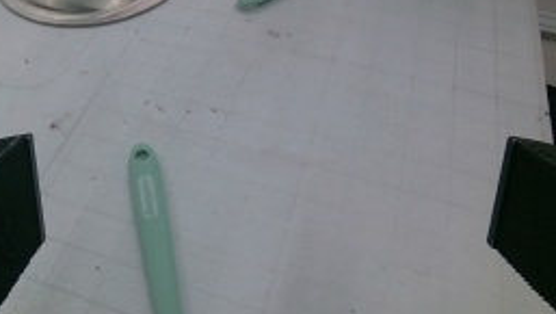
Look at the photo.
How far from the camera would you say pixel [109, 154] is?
Around 0.239 m
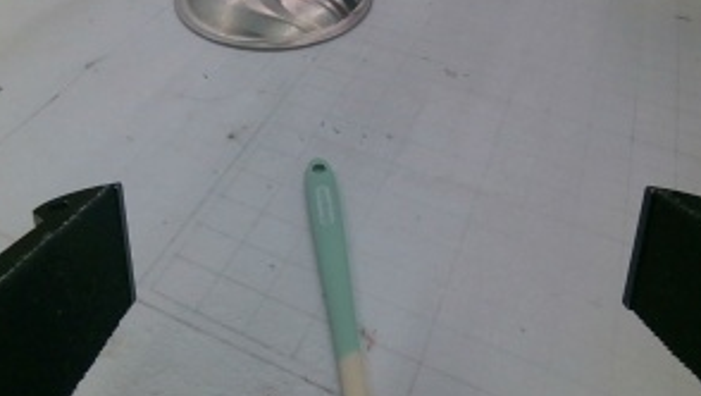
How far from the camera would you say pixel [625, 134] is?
Around 0.304 m
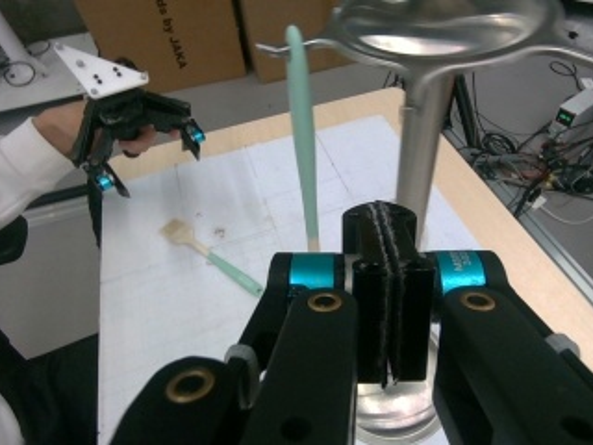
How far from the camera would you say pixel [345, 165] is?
Around 0.665 m
